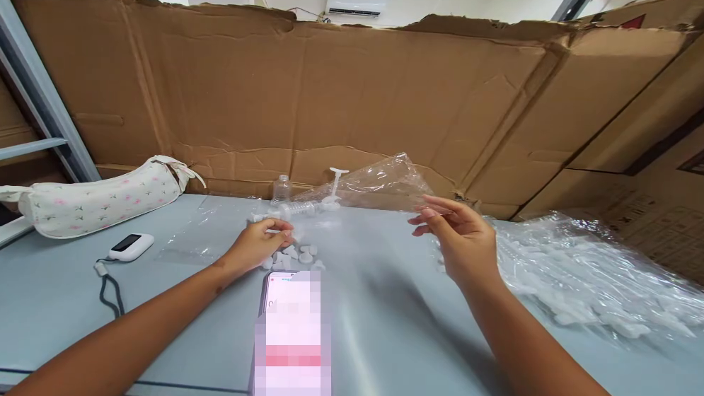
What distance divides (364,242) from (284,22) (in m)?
0.528

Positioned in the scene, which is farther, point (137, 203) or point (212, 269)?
point (137, 203)

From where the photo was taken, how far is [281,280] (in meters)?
0.332

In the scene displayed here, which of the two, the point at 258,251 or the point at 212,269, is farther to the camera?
the point at 258,251

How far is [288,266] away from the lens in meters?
0.361

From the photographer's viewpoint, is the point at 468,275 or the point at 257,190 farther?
the point at 257,190

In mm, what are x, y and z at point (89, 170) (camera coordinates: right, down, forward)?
(-582, -75, 362)

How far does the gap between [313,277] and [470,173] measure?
0.459 m

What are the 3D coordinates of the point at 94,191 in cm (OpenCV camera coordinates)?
(-41.4, -0.8, 27.0)

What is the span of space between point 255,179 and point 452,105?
454 millimetres

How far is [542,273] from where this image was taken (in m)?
0.471

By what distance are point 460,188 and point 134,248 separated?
67.4 centimetres

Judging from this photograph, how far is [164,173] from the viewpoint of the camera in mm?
367

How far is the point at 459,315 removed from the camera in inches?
15.00

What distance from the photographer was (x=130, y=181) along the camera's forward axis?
311 millimetres

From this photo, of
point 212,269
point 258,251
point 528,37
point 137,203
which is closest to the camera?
point 212,269

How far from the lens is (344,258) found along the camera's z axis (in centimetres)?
42.8

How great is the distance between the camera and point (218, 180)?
1.552 ft

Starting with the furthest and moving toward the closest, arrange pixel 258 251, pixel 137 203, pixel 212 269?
pixel 137 203, pixel 258 251, pixel 212 269

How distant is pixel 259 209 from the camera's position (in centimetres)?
47.4

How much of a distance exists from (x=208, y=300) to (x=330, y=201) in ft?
1.107

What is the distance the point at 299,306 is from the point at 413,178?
27.5 centimetres

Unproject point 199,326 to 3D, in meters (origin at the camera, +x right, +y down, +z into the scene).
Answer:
(-0.200, 0.225, 0.282)
